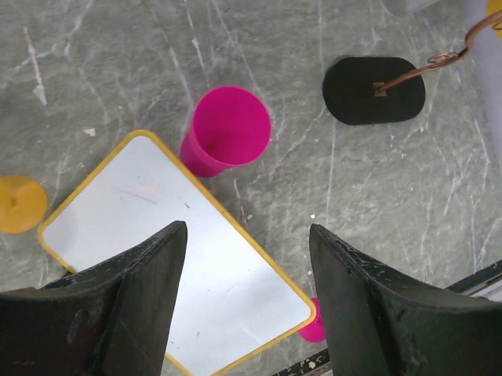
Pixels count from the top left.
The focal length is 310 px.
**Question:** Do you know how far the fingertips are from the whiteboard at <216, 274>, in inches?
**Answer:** Approx. 9.0 inches.

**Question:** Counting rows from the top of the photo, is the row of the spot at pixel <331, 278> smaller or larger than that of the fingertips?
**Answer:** Larger.

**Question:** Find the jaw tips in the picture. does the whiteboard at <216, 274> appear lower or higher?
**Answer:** Lower.

